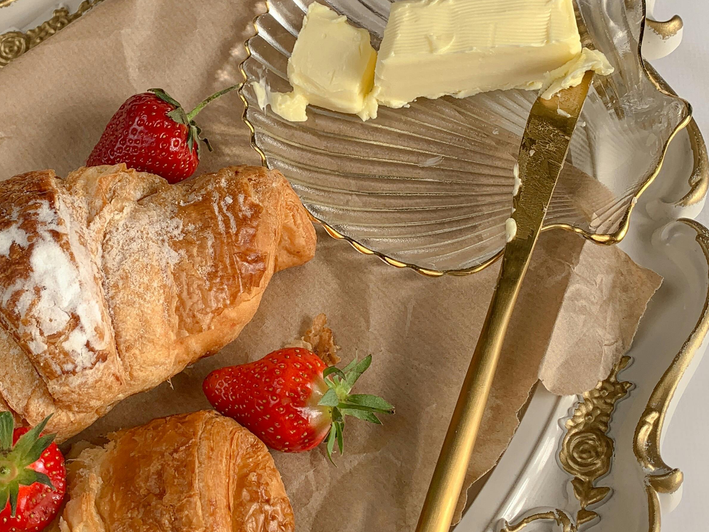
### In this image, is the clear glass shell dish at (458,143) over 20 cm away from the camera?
yes

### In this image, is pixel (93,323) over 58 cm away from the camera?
no

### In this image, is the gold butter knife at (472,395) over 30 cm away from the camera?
yes

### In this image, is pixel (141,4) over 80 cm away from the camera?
no

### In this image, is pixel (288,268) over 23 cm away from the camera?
yes

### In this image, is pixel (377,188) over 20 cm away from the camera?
yes

